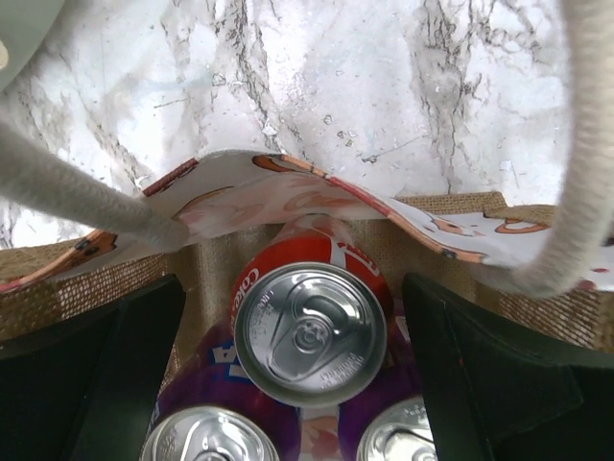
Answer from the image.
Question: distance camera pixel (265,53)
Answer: It's 9.0 inches away.

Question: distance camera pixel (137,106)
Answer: It's 9.3 inches away.

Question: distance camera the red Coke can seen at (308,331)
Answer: It's 5.2 inches away.

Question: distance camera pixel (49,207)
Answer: It's 2.5 inches away.

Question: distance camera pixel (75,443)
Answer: It's 3.2 inches away.

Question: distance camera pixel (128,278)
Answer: It's 6.9 inches away.

